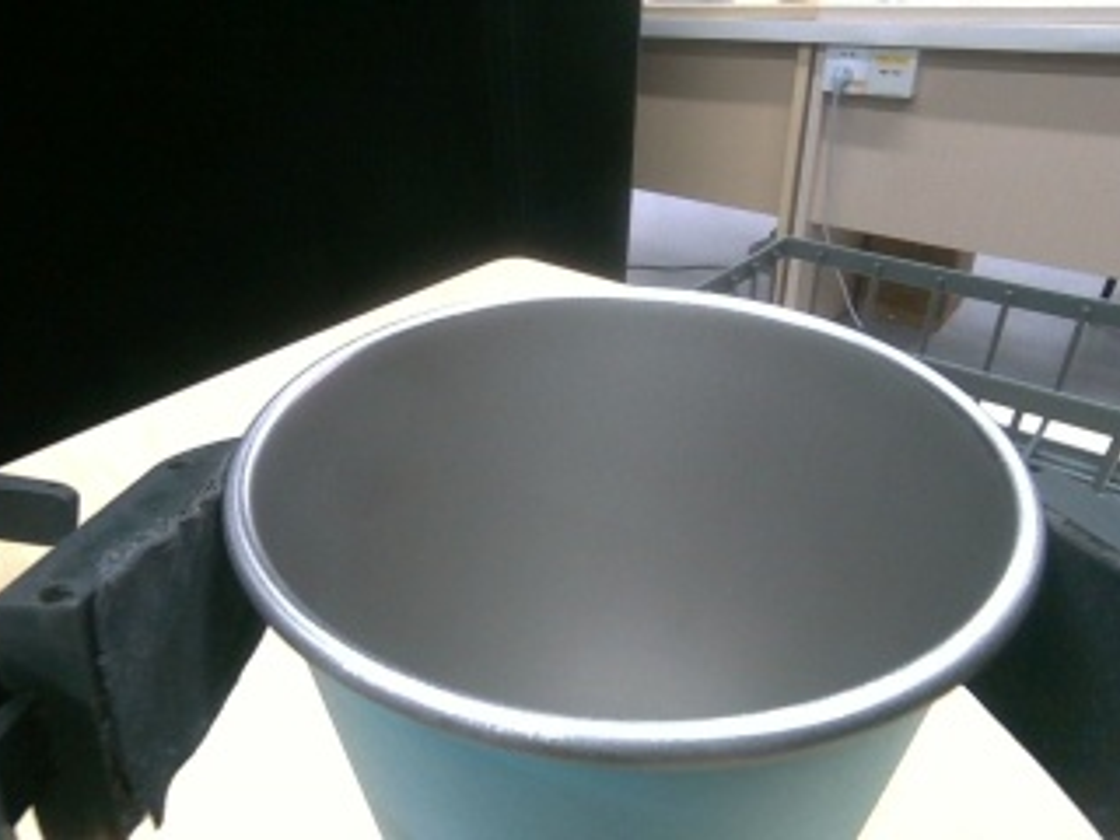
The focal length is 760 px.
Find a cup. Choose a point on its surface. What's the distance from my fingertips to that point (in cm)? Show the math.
Where the fingertips would meet: pixel (580, 464), depth: about 11.2 cm
Cup: pixel (635, 526), depth: about 12.7 cm
Forward = object depth - fingertip depth = 12.7 - 11.2 = 1.5 cm
Right of the fingertips: about 1.0 cm
Down from the fingertips: about 1.1 cm
Straight-line distance = sqrt(forward^2 + right^2 + down^2) = sqrt(1.5^2 + 1.0^2 + 1.1^2) = 2.1 cm
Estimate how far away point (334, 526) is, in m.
0.094
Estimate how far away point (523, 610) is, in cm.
13.2
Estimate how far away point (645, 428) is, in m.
0.118
